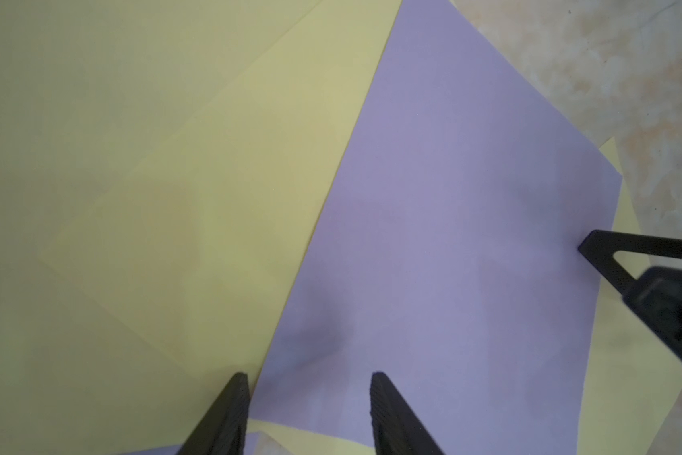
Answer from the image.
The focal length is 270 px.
- forward end effector travel left to the purple sheet at <445, 291>: 42 millimetres.
- required vertical end effector shift to the purple sheet at <445, 291>, wrist frame: Up: 8 millimetres.
- the purple sheet at <445, 291> side relative to gripper (left/right): Right.
